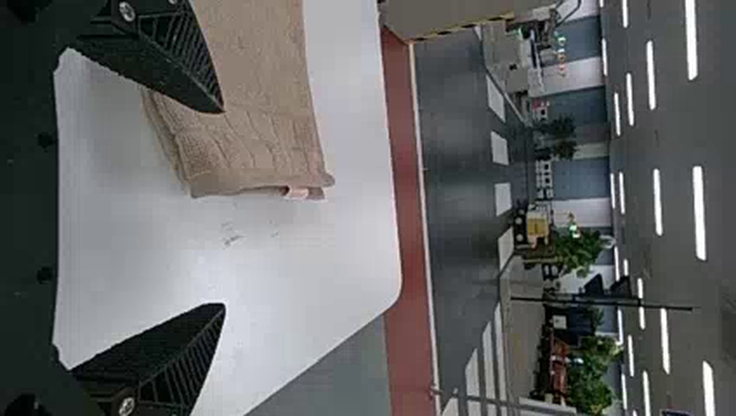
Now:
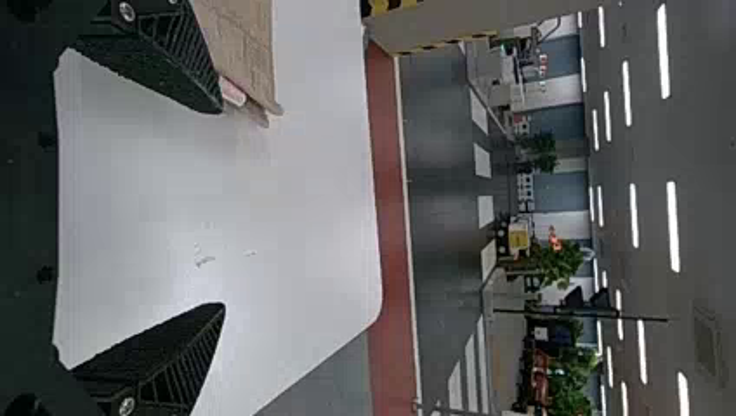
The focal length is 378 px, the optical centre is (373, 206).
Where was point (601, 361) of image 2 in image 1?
[622, 350]
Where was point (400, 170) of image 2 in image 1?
[416, 159]
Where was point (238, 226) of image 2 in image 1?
[263, 213]
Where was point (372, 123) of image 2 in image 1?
[387, 112]
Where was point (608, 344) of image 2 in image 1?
[629, 332]
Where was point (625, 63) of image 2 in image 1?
[650, 43]
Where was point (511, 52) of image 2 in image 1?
[528, 36]
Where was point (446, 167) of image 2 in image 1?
[463, 154]
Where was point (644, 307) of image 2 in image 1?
[667, 296]
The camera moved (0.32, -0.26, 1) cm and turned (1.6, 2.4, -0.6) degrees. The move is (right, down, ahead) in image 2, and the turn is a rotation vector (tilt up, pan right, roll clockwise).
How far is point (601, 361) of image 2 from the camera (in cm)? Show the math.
In image 1: (622, 350)
Lens distortion: small
Corrected for the turn = (622, 350) rotated by (-1.6, -2.4, 0.6) degrees = (601, 361)
Shift in x = 601 - 601 = 0 px, too small to triangulate
Depth ≈ 1184.6 cm
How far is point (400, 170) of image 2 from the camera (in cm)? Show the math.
In image 1: (416, 159)
Lens distortion: small
Corrected for the turn = (416, 159) rotated by (-1.6, -2.4, 0.6) degrees = (400, 170)
Shift in x = 400 - 400 = 0 px, too small to triangulate
Depth ≈ 309.5 cm
